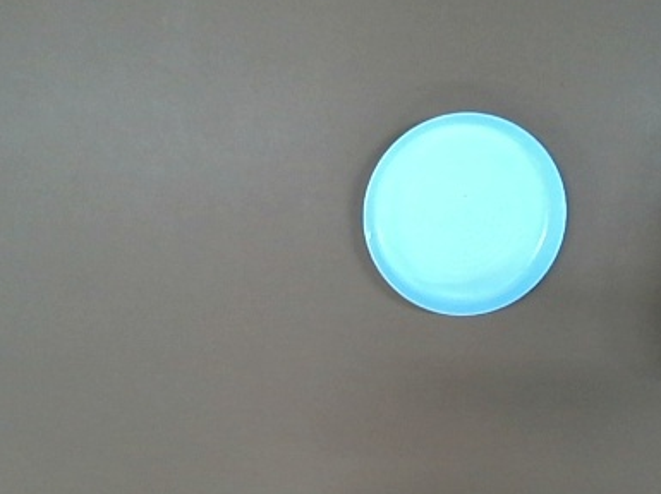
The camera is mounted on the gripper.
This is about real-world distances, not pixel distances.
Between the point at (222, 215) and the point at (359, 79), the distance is 18.1 cm.
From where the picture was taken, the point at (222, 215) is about 64.9 cm away.
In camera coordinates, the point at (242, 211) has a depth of 64.7 cm.
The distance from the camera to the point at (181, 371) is 66.5 cm.
